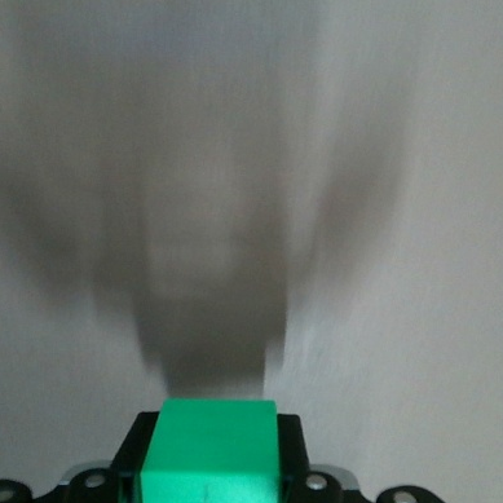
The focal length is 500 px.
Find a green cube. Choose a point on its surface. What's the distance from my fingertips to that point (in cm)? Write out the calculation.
Where the fingertips would meet: at (218, 463), depth: about 16.4 cm
Green cube: at (208, 489), depth: about 11.9 cm
Forward = object depth - fingertip depth = 11.9 - 16.4 = -4.5 cm
Right of the fingertips: about 0.1 cm
Down from the fingertips: about -1.1 cm
Total distance = sqrt(forward^2 + right^2 + down^2) = sqrt((-4.5)^2 + 0.1^2 + (-1.1)^2) = 4.6 cm
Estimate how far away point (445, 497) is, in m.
0.208
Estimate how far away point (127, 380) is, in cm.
18.9
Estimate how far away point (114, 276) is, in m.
0.174
